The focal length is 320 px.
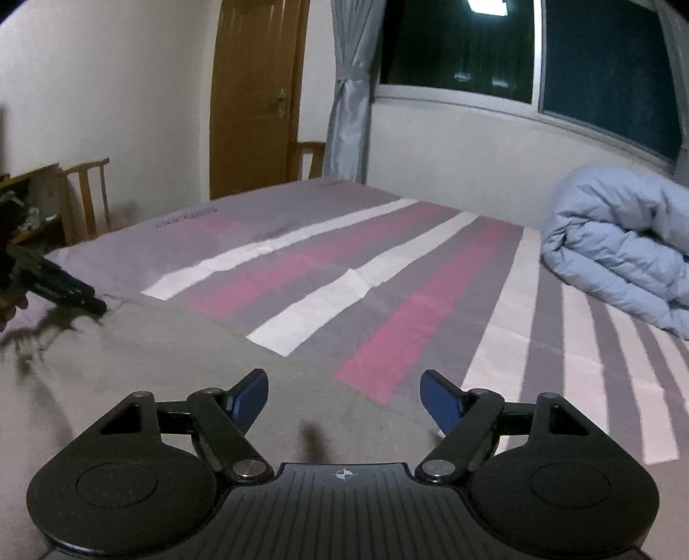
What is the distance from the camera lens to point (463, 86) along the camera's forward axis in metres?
1.217

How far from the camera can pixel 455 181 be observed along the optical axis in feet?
4.471

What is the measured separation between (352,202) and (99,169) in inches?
64.19

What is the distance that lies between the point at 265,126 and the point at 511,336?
1.903 m

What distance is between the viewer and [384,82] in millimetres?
1400

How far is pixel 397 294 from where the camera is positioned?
40.8 cm

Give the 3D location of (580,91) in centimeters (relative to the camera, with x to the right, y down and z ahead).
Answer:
(107.4, -94.1, 92.8)

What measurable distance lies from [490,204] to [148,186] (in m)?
2.136

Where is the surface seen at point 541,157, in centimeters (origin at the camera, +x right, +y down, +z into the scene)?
(86.9, -62.5, 112.0)

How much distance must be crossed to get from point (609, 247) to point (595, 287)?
0.080m

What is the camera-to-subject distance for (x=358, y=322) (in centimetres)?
34.5

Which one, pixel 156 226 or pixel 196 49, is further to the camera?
pixel 196 49

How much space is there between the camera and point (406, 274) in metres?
0.467

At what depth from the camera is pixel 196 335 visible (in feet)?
1.009

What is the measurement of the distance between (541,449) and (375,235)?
1.981ft

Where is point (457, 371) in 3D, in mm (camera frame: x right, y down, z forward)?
(105, 68, 281)

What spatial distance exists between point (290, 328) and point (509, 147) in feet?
4.465

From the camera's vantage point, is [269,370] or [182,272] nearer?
[269,370]

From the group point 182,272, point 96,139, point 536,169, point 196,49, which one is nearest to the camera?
point 182,272

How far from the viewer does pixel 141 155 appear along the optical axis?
170.9 centimetres

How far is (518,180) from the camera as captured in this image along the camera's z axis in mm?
1212

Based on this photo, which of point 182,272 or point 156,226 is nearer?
point 182,272

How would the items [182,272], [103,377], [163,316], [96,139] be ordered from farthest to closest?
[96,139]
[182,272]
[163,316]
[103,377]
